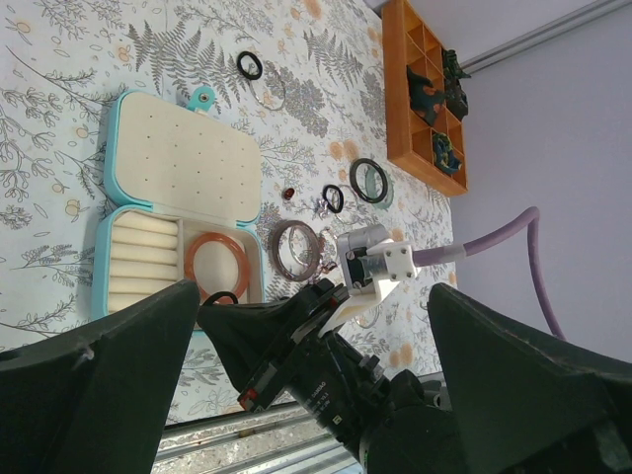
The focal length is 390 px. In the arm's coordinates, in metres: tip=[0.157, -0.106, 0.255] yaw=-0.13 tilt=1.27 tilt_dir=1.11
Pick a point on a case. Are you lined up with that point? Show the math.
Case: pixel (183, 168)
Spot straight below the gripper: (93, 315)
Error right in the picture ≈ 0.051 m
Error up in the picture ≈ 0.140 m
Picture right, in the arm's axes = (cos(yaw), sin(yaw)) = (cos(-0.13), sin(-0.13)) = (0.992, -0.130)
Picture up, in the arm's axes = (-sin(yaw), cos(yaw)) = (0.130, 0.992)
Move = error right × picture right + error up × picture up = 0.051 × (0.992, -0.130) + 0.140 × (0.130, 0.992) = (0.069, 0.132) m
Goal = tip + move = (0.157, -0.106) + (0.069, 0.132) = (0.226, 0.026) m
Length of the move = √(0.069² + 0.132²) = 0.149 m
Lined up (within 0.02 m)? 0.149 ≥ 0.02, so no
